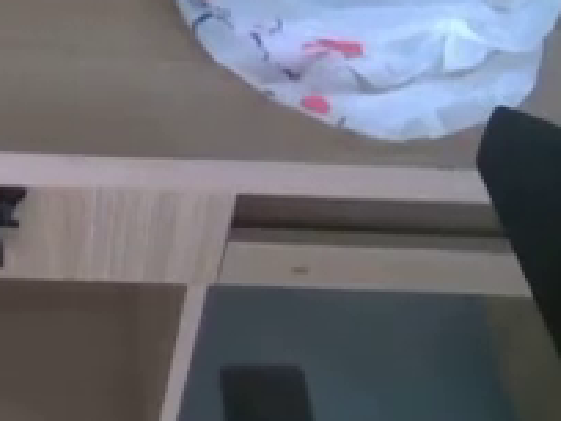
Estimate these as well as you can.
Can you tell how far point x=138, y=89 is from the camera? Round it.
about 56 centimeters
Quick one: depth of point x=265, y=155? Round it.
about 55 centimeters
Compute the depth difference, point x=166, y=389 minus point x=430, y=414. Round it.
about -44 centimeters
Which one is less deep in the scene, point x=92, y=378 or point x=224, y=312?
point x=92, y=378
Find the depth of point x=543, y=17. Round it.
about 58 centimeters
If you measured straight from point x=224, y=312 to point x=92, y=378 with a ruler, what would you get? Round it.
about 26 centimeters
